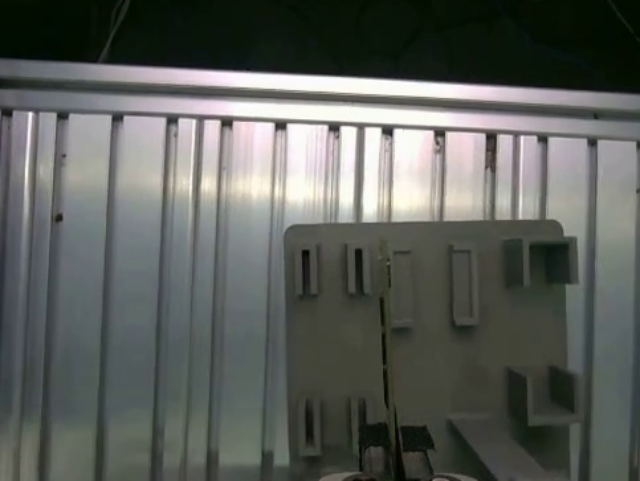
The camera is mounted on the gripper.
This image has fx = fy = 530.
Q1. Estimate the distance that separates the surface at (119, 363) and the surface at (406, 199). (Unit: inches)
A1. 9.5

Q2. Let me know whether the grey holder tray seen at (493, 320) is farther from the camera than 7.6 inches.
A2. Yes.

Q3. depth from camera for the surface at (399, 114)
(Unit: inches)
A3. 15.4

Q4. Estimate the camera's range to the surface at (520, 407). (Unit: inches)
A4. 13.8

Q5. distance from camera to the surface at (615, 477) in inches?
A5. 14.9

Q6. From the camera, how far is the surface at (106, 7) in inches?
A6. 47.8

